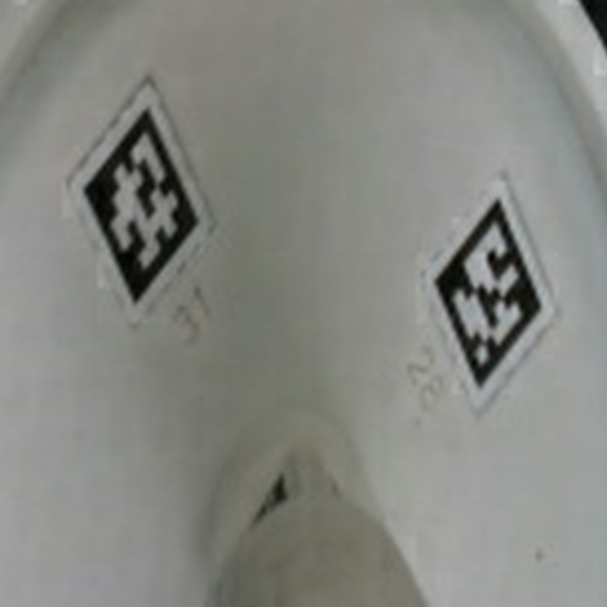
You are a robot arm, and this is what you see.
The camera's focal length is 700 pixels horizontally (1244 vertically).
Quick one: depth of the spot at pixel <520, 334>? Answer in metres. Answer in a sentence. The spot at pixel <520, 334> lies at roughly 0.183 m from the camera.
What is the distance between the spot at pixel <245, 454> and the spot at pixel <520, 334>, measured point to point? Answer in metres. Answer in a sentence. The distance from the spot at pixel <245, 454> to the spot at pixel <520, 334> is 0.073 m.
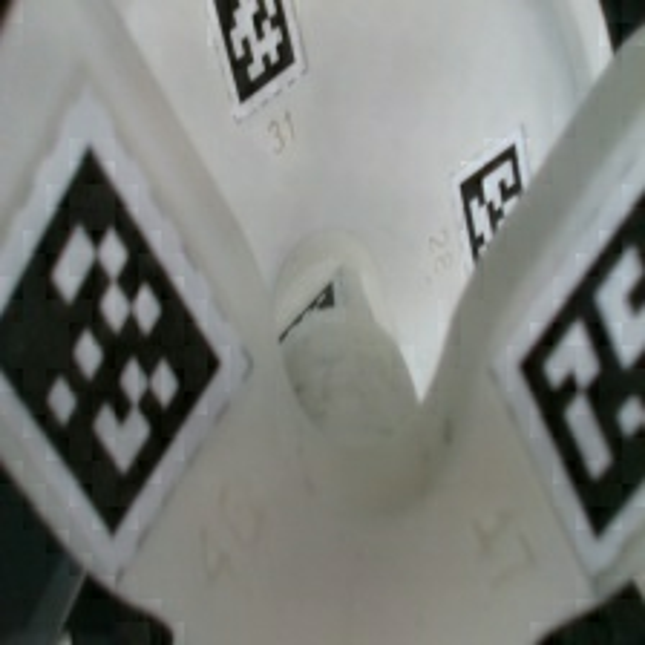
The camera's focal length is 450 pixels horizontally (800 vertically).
Quick one: depth of the spot at pixel <502, 200>? Answer in metres. Answer in a sentence. The spot at pixel <502, 200> lies at roughly 0.161 m from the camera.
What is the distance between the spot at pixel <274, 53> and the spot at pixel <361, 90>, measured point to point? Answer in metres. Answer in a sentence. The distance from the spot at pixel <274, 53> to the spot at pixel <361, 90> is 0.030 m.
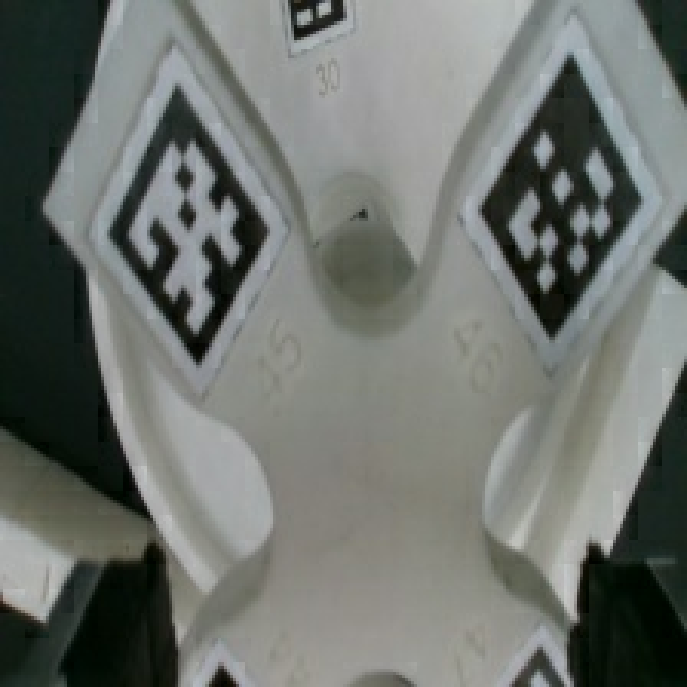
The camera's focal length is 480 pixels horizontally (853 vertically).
Quick one: depth of the spot at pixel <268, 449>? Answer in metres. Answer in a sentence. The spot at pixel <268, 449> lies at roughly 0.092 m from the camera.
What is the distance between the spot at pixel <602, 532> and the spot at pixel <660, 345>, measured point to point? Answer in metres. Answer in a sentence. The distance from the spot at pixel <602, 532> to the spot at pixel <660, 345> is 0.048 m.
